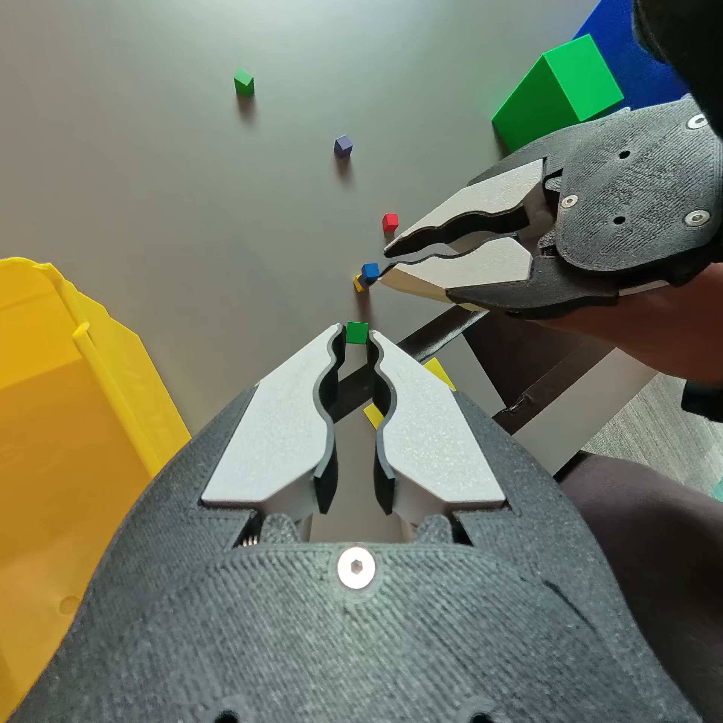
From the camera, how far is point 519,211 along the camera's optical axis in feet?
0.503

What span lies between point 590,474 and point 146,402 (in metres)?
0.341

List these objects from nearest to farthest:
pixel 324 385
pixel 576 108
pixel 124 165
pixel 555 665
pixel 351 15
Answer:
pixel 555 665, pixel 324 385, pixel 124 165, pixel 576 108, pixel 351 15

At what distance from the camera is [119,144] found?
0.684 feet

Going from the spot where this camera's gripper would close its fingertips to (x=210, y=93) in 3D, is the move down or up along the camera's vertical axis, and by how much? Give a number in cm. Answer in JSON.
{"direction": "up", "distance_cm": 18.7}

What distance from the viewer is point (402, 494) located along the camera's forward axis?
0.232 ft

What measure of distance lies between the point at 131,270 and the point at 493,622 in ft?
0.840

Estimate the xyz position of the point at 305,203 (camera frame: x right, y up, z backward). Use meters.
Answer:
(-0.044, 0.125, -0.240)

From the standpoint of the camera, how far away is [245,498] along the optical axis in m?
0.064

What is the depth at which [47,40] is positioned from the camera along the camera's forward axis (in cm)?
20.2

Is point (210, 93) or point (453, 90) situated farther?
point (453, 90)

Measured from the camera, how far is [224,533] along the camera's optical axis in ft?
0.192

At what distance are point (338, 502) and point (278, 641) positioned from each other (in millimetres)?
195

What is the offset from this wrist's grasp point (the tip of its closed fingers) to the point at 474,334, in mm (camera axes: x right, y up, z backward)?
(100, 9, -117)

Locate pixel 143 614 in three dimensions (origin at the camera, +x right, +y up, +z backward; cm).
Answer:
(-3.2, -3.8, -4.5)

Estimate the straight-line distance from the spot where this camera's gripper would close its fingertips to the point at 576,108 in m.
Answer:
0.269

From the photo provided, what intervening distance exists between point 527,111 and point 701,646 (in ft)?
1.287

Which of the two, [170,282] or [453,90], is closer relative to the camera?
[170,282]

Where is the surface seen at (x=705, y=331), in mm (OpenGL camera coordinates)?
(153, 13, -134)

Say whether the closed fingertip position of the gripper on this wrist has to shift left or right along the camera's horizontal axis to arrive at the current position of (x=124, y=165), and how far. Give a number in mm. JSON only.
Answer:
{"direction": "left", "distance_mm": 162}

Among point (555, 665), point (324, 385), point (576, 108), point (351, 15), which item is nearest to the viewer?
point (555, 665)

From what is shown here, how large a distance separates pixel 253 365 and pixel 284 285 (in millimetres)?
64

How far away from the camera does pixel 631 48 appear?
273 mm

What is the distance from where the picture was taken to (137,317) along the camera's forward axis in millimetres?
202

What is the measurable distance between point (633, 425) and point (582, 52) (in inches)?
59.82

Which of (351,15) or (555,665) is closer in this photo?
(555,665)

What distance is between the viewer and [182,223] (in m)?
0.215
